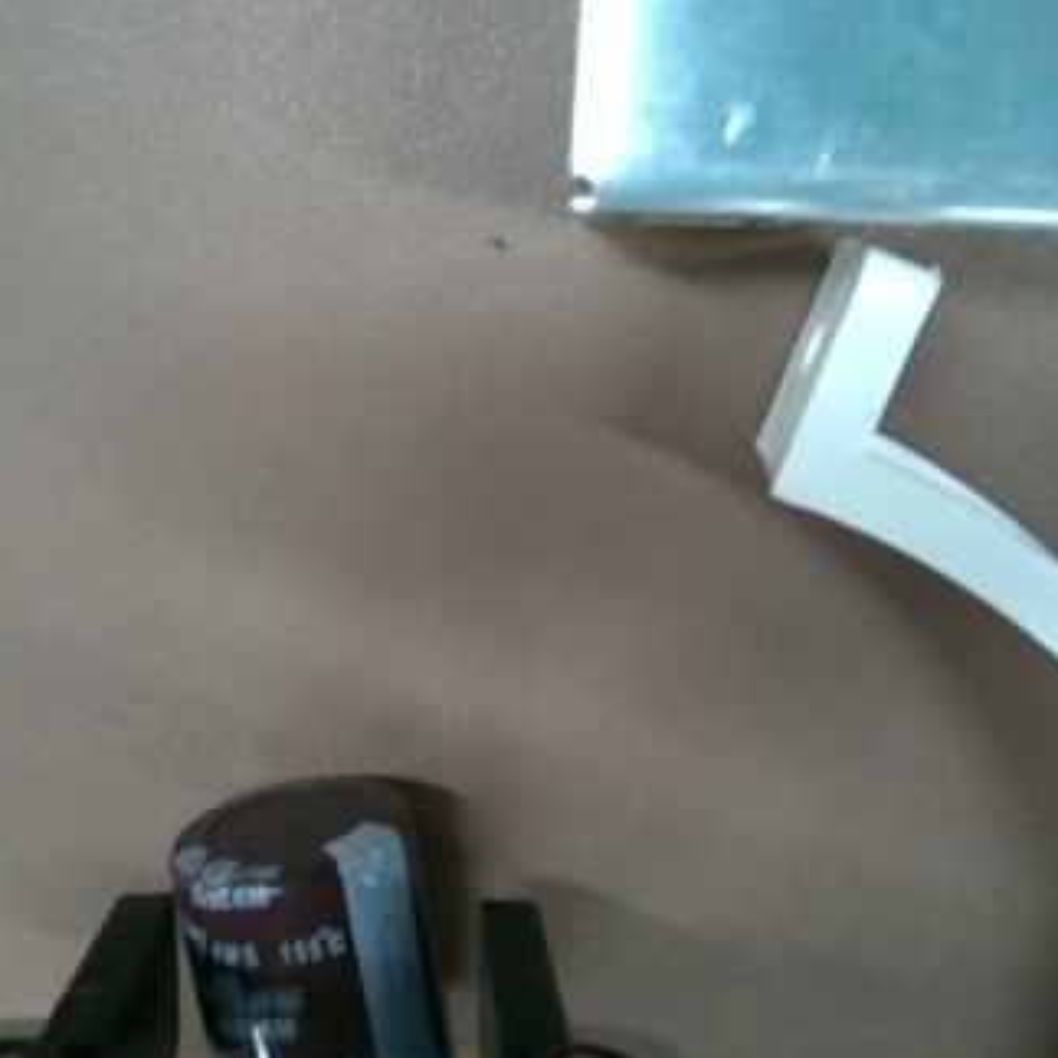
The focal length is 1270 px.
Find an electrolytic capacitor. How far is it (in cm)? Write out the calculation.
Position in the image: (299, 882)
Endpoints: (206, 1024), (435, 987)
Size in the image = sqrt((435 - 206)^2 + (1024 - 987)^2) = 232 px
Actual size ≈ 2.7 cm
Distance = focal length * actual size / size in the image = 1270 * 2.7 / 232 = 14.8 cm
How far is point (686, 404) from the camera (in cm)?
14.8
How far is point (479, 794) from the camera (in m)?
0.162
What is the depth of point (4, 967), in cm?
17.8
